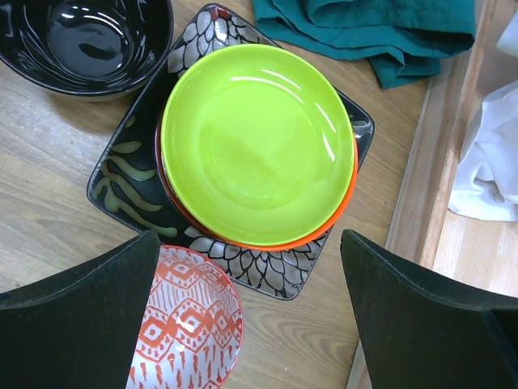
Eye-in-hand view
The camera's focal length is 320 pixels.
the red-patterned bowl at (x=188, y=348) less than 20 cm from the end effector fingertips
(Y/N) Y
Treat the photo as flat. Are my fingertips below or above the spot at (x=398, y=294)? Above
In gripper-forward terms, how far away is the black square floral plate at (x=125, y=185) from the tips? 79 mm
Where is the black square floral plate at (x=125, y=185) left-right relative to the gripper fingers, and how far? Left: 96 mm
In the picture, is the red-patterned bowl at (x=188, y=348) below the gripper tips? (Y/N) Y
